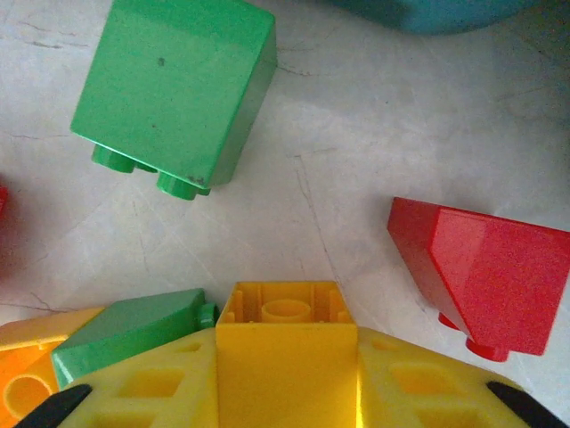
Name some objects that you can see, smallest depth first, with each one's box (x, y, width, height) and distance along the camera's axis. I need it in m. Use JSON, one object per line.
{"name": "green toy block", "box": [71, 0, 206, 200], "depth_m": 0.072}
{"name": "red toy block", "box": [387, 197, 183, 164], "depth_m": 0.076}
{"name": "green toy block", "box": [51, 289, 168, 100], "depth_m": 0.085}

